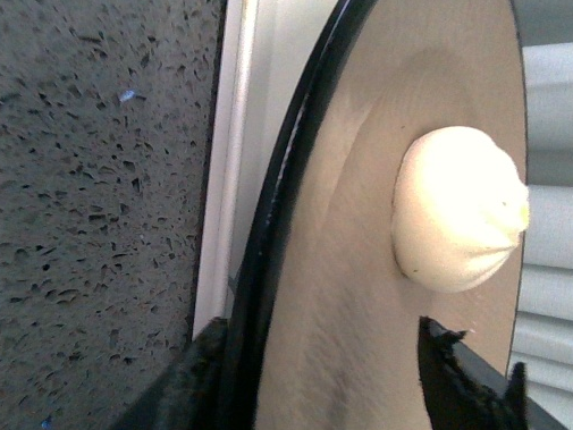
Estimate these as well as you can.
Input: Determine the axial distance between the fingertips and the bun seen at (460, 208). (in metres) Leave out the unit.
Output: 0.046
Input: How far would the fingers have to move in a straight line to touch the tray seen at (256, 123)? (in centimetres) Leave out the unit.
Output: 5.7
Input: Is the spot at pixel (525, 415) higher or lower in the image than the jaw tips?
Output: lower
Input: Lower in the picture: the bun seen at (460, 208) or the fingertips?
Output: the fingertips
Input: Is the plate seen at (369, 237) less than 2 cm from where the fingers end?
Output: nope
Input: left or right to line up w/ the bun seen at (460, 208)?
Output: right
